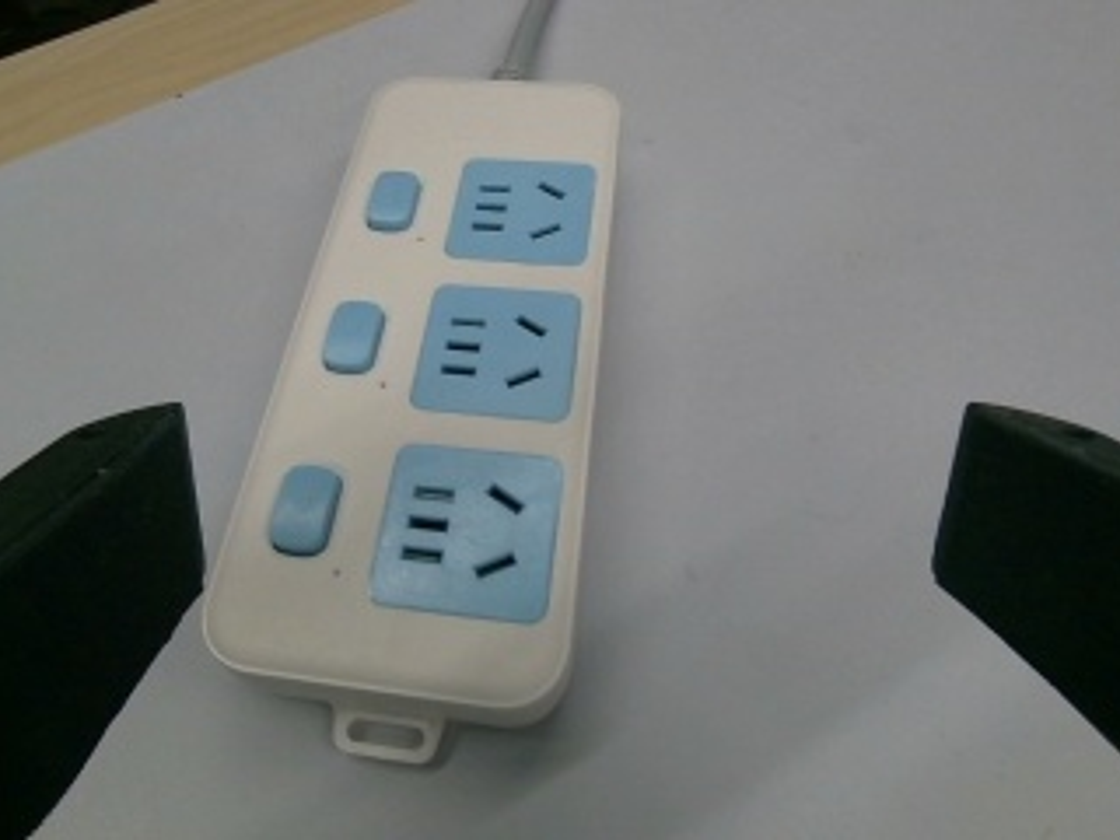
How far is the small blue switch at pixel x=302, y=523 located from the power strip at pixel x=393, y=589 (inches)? approximately 0.9 inches
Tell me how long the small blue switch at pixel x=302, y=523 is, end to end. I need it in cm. approximately 1.8 centimeters
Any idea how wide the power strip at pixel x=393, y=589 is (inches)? approximately 2.7 inches
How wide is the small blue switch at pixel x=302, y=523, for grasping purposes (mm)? approximately 13 millimeters
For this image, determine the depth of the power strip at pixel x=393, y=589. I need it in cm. approximately 14.3 centimeters
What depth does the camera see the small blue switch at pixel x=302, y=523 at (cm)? approximately 15.0 centimeters
